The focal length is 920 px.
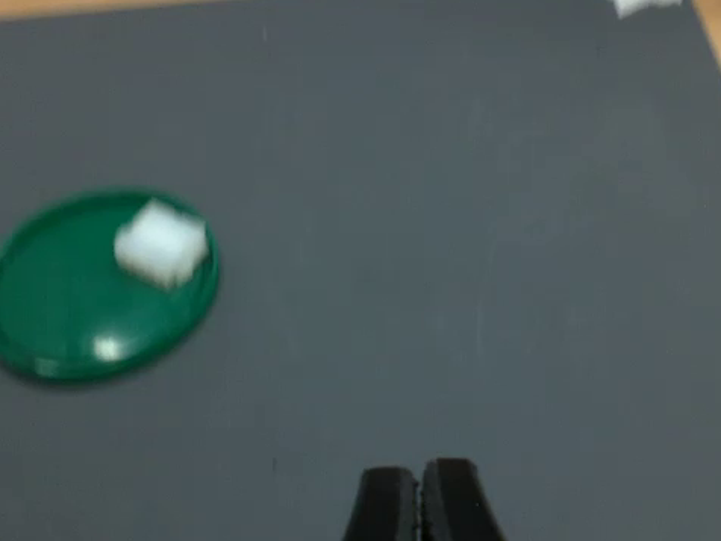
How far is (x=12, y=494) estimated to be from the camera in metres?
0.296

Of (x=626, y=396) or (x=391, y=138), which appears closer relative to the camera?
(x=626, y=396)

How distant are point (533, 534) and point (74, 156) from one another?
0.814 feet

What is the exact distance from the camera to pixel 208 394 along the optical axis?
0.311 meters

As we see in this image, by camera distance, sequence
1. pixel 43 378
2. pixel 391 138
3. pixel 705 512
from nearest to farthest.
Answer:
1. pixel 705 512
2. pixel 43 378
3. pixel 391 138

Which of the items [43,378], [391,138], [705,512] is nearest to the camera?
[705,512]

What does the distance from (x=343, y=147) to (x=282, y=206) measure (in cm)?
3.9

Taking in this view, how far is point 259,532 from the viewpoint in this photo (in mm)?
277

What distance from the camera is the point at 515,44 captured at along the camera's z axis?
40.9cm

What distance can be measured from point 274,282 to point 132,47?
0.167m

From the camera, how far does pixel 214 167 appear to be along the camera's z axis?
1.252ft

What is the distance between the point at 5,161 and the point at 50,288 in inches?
3.39

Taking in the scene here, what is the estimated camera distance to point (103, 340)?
1.065ft

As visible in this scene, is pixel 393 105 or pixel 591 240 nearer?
pixel 591 240

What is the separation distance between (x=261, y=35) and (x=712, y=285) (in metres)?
0.235

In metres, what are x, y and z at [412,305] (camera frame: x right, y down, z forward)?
(0.019, 0.012, 0.325)

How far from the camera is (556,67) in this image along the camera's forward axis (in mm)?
397

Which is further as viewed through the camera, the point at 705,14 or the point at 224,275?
the point at 705,14

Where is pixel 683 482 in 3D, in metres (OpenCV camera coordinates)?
(0.096, 0.063, 0.272)

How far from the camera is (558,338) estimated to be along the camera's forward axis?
0.309 m

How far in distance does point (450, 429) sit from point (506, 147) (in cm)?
13.0

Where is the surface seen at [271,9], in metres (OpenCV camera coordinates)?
(-0.043, -0.125, 0.447)

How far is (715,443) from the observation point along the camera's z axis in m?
0.279
